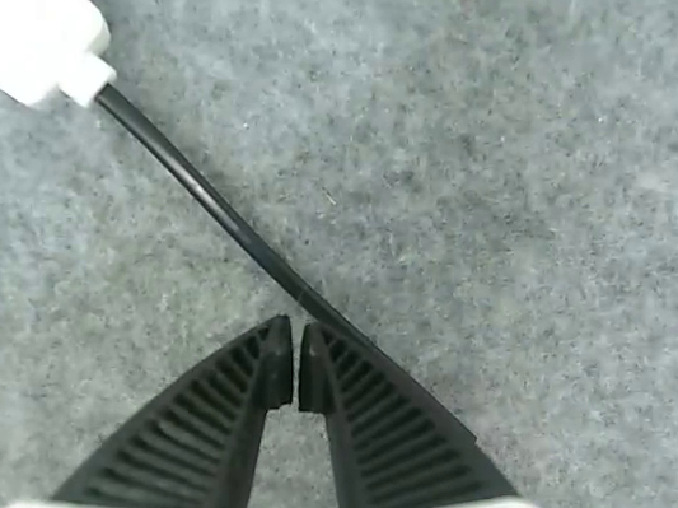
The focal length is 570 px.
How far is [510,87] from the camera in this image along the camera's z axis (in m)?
0.165

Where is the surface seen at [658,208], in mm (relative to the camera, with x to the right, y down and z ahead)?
(96, -14, 173)

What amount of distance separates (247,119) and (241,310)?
0.168ft

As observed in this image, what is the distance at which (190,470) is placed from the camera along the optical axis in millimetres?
86

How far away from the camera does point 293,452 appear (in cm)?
15.5

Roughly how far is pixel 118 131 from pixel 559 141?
123 mm

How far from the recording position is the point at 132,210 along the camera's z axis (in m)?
0.149

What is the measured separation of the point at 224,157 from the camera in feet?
0.500

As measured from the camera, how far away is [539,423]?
6.57 inches

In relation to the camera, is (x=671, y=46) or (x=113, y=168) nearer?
(x=113, y=168)

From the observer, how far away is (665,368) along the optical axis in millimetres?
174

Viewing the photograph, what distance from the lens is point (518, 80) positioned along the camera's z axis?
0.544ft

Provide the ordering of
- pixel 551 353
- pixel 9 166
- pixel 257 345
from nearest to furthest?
pixel 257 345
pixel 9 166
pixel 551 353

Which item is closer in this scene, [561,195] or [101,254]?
[101,254]

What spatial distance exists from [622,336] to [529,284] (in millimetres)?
33

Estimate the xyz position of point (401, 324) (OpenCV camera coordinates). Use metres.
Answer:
(0.017, 0.020, 0.160)

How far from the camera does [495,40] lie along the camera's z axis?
0.540 ft

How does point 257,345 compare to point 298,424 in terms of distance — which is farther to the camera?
point 298,424

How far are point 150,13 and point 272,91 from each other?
3.7 cm

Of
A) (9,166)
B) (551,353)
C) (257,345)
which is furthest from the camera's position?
(551,353)

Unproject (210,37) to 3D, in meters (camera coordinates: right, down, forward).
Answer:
(-0.034, -0.057, 0.152)

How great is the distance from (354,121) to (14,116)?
0.086m
